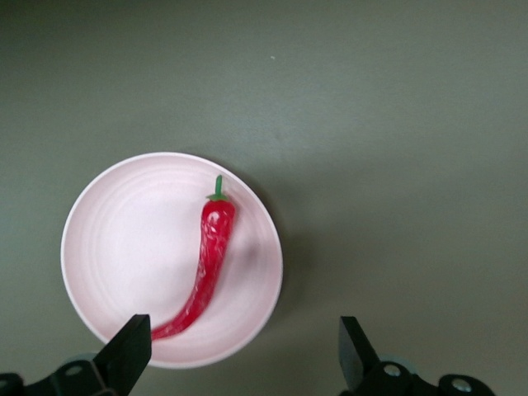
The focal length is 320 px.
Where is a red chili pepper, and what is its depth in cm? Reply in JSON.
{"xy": [210, 256], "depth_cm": 28.6}
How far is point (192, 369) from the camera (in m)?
0.324
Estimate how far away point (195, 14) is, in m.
0.282
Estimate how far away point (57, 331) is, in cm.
32.3
